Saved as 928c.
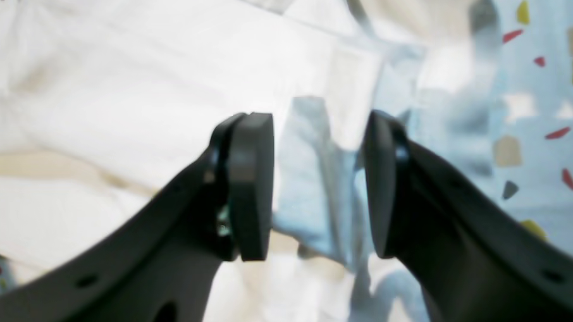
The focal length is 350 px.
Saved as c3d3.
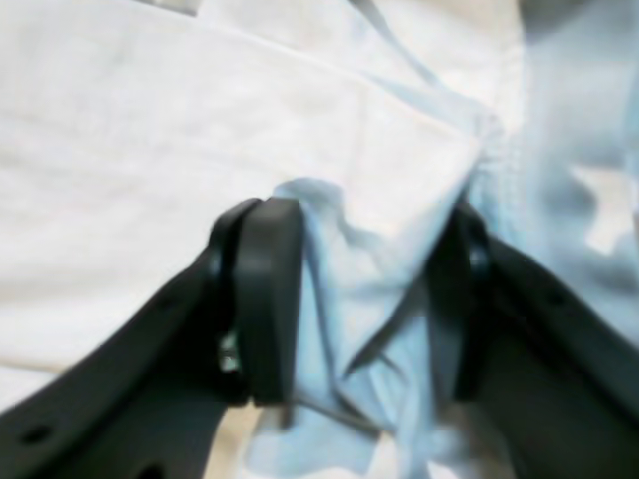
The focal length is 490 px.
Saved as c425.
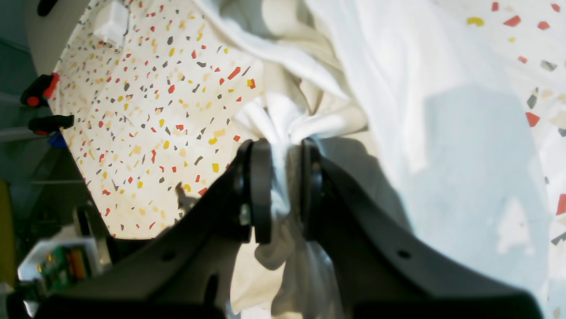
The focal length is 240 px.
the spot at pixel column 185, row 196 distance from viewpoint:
30 centimeters.
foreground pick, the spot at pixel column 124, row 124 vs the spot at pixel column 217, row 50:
The spot at pixel column 217, row 50.
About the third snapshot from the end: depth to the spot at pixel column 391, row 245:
9 centimeters.
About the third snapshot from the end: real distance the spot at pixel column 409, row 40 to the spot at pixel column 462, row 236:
12 centimeters.
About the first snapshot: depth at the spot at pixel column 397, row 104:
16 centimeters.
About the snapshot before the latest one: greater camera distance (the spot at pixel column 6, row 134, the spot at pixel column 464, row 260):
The spot at pixel column 6, row 134.
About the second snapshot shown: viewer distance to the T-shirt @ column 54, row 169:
14 centimeters.
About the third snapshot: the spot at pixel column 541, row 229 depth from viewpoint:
14 centimeters.
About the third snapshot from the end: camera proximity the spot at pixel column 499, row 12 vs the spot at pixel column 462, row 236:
The spot at pixel column 462, row 236.
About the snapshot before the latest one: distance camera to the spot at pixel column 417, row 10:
11 centimeters.
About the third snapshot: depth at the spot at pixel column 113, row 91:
42 centimeters.
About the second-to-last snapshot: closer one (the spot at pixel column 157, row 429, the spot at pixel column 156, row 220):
The spot at pixel column 157, row 429.
